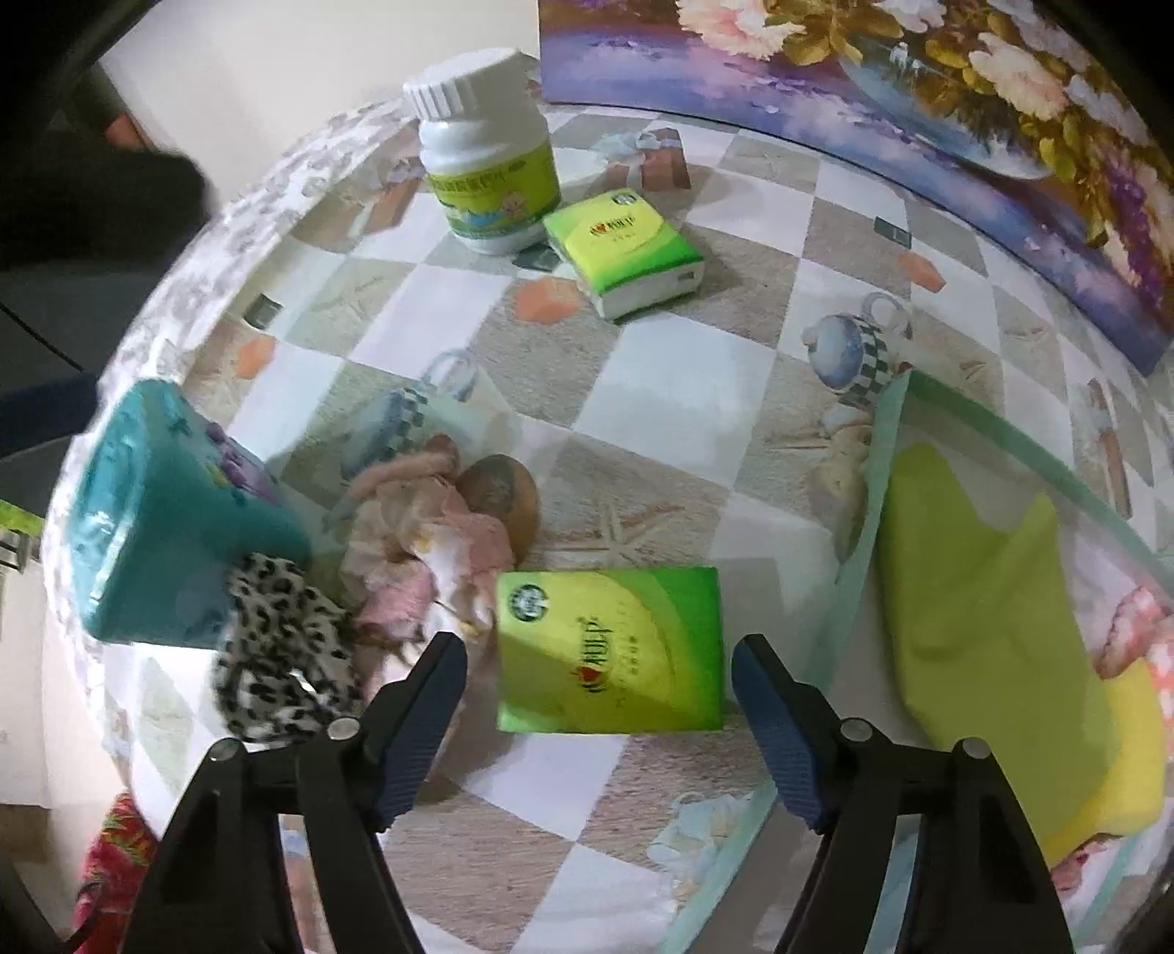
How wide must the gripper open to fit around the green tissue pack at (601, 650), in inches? Somewhere near 2.4 in.
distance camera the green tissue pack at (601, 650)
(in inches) I'd estimate 4.6 in.
